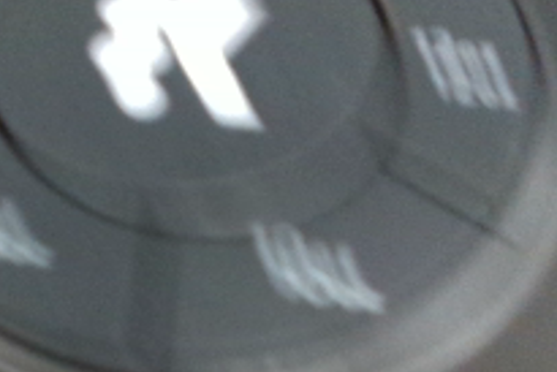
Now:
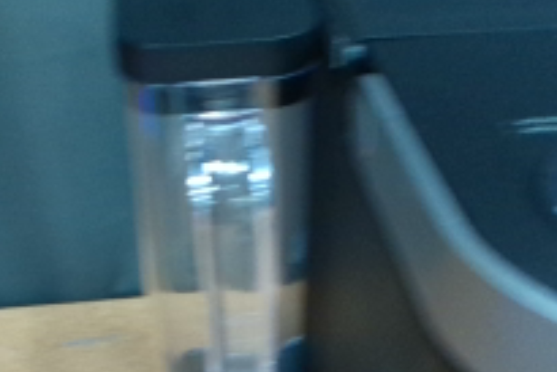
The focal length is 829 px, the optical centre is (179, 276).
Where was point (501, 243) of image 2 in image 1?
out of view
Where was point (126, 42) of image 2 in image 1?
out of view
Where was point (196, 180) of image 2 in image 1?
out of view
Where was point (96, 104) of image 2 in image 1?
out of view
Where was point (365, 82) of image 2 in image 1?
out of view
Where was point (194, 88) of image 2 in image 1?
out of view
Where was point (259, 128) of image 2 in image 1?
out of view
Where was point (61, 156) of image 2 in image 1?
out of view
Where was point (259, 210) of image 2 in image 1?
out of view
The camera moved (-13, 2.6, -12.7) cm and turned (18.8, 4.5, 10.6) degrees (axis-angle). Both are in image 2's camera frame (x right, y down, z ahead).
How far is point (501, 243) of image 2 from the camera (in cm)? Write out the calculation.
Same point in image 1: out of view, so can't triangulate
Estimated depth ≈ 20.0 cm
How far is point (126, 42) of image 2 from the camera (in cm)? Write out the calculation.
Same point in image 1: out of view, so can't triangulate
Estimated depth ≈ 30.0 cm
